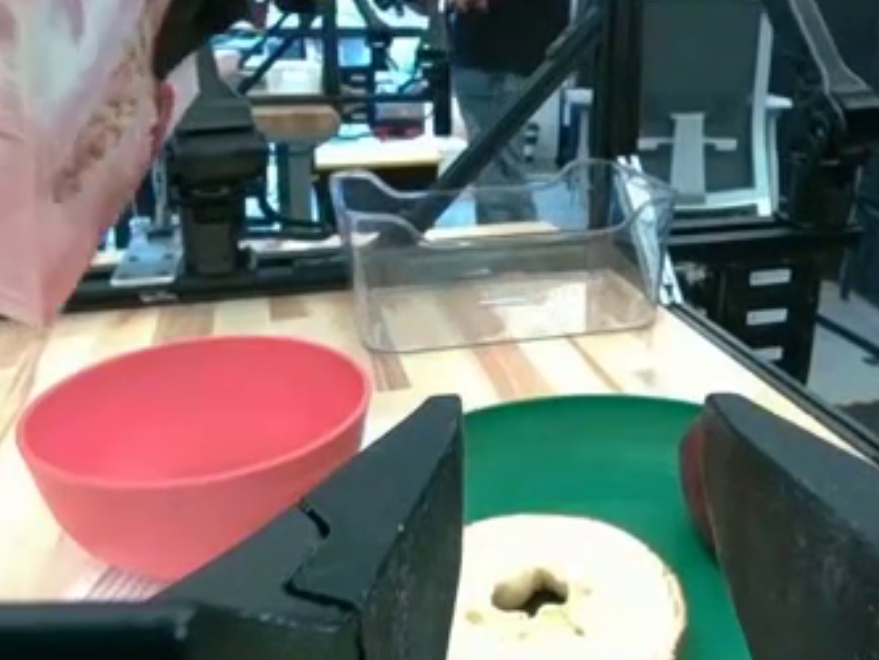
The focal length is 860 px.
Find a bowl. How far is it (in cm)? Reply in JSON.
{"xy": [194, 444], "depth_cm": 43.5}
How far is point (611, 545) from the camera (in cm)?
35.6
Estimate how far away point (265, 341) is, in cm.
45.3
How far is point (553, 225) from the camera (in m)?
0.791
